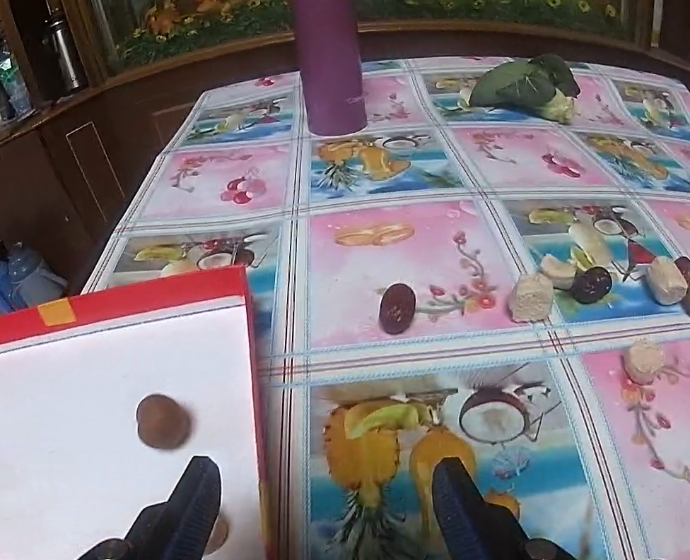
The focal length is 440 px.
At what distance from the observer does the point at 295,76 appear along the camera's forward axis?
0.57 metres

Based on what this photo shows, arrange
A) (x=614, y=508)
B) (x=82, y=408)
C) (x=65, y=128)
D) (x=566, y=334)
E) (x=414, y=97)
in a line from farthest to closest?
(x=65, y=128) > (x=414, y=97) > (x=566, y=334) > (x=82, y=408) > (x=614, y=508)

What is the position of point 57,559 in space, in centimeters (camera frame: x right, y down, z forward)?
(-12.9, 11.9, 13.2)

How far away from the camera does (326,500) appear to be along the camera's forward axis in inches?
6.54

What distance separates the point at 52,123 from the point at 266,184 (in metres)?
1.20

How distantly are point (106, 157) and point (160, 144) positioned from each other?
0.20m

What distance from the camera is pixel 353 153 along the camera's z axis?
0.41 meters

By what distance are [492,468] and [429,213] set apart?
0.19 m

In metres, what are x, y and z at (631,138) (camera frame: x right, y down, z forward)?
(0.345, -0.188, 0.428)

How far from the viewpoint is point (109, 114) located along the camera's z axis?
4.020 feet

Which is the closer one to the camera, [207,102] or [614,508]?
[614,508]

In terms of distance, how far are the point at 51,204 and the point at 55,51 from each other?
22.12 inches

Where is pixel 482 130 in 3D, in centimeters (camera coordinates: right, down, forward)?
(14.5, -16.4, 43.2)

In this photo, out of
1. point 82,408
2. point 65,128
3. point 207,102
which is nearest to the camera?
point 82,408

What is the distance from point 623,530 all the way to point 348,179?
1.043ft

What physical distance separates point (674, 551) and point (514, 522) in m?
0.13

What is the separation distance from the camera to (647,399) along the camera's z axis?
183mm

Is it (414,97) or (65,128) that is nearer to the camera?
(414,97)

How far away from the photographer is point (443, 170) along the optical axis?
36.4 centimetres

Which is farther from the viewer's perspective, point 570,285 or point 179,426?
point 570,285

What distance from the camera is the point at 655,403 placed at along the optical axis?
0.18 m

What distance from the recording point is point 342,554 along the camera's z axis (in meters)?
0.15

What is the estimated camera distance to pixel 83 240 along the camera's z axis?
1359 mm
